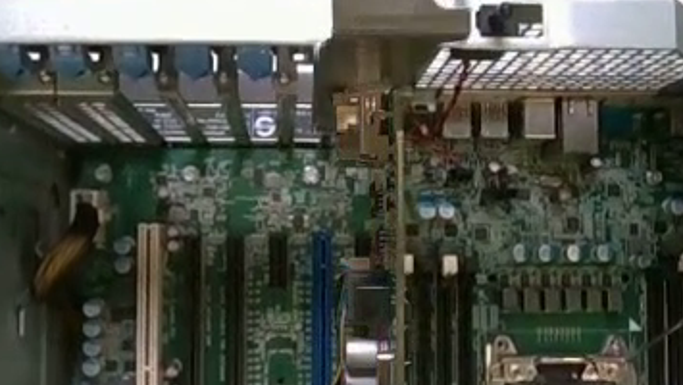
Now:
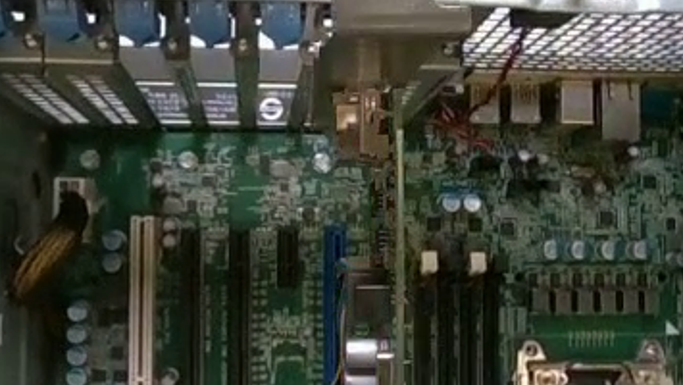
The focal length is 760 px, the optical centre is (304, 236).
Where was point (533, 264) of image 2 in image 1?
[505, 266]
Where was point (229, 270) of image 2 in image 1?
[227, 272]
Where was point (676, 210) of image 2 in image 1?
[639, 216]
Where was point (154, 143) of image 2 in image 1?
[161, 158]
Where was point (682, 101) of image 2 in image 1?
[643, 115]
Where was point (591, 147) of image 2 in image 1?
[558, 158]
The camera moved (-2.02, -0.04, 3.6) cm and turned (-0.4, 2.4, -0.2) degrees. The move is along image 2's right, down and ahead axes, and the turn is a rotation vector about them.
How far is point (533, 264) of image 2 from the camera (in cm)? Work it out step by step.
Match in image 1: (505, 266)
Lens distortion: small
Without the rotation = (505, 266) rotated by (0.4, -2.4, 0.2) degrees = (471, 261)
Shift in x = 471 - 533 = -62 px
Pixels from centre = 471 - 304 = 167 px
Depth = (focal length × move right - pixels from centre × move ahead) / shift = (760 × (-2.02) - 167 × 3.6) / (-62) = (-1535.2 - 601.2) / (-62) = -2136.4 / (-62) = 34.5 cm
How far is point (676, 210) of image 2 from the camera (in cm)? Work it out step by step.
Match in image 1: (639, 216)
Lens distortion: small
Without the rotation = (639, 216) rotated by (0.4, -2.4, 0.2) degrees = (602, 212)
Shift in x = 602 - 676 = -74 px
Pixels from centre = 602 - 304 = 298 px
Depth = (focal length × move right - pixels from centre × move ahead) / shift = (760 × (-2.02) - 298 × 3.6) / (-74) = (-1535.2 - 1072.8) / (-74) = -2608 / (-74) = 35.2 cm
